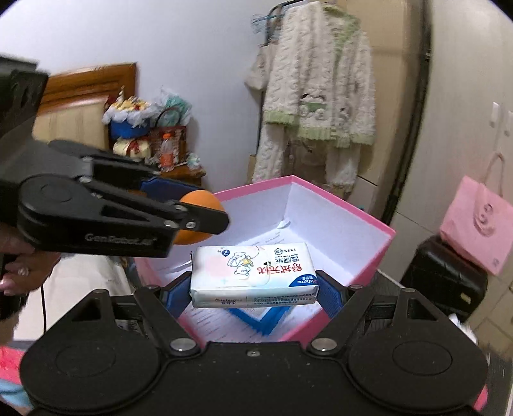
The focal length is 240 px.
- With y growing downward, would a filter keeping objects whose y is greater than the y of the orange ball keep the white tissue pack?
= yes
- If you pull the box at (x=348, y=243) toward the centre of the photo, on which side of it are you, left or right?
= left
